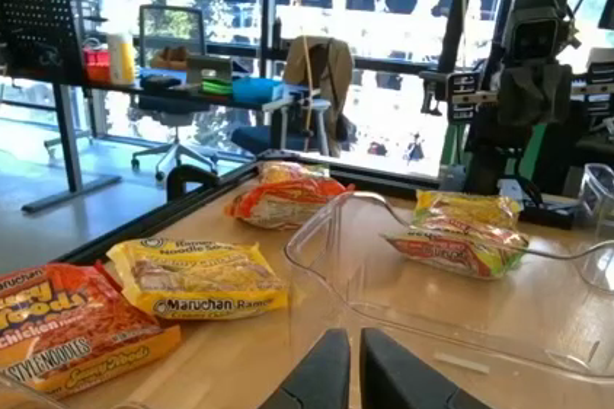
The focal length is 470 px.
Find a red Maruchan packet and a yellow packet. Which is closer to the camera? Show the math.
Red Maruchan packet: at (42, 322), depth ≈ 32.7 cm
Yellow packet: at (191, 280), depth ≈ 40.1 cm
Depths: 32.7 < 40.1
Closer: red Maruchan packet
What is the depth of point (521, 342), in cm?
42.9
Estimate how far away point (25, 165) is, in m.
3.388
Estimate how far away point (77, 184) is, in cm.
301.9
